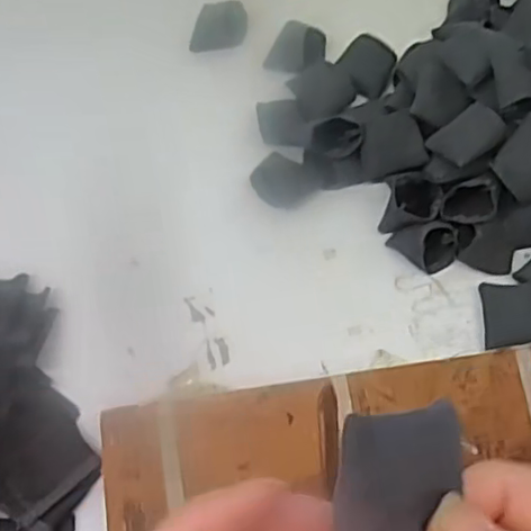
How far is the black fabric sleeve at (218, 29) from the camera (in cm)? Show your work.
Edges: (193, 27), (248, 27)
Actual span ≈ 4.0 cm
Span in pixels = 248 − 193 = 55 px
Focal length ≈ 690 px
Distance = focal length × actual span / span in pixels = 690 × 4.0 / 55 = 50.2 cm
